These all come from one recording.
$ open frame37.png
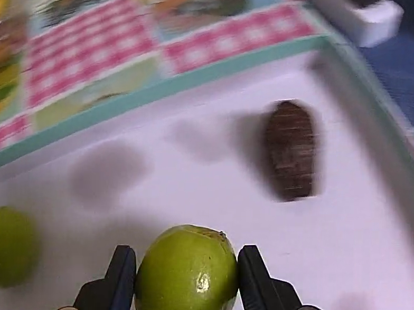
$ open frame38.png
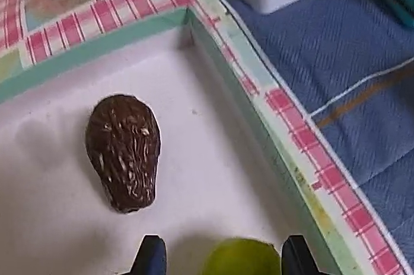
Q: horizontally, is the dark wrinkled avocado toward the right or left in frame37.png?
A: right
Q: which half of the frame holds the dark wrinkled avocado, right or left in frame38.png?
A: left
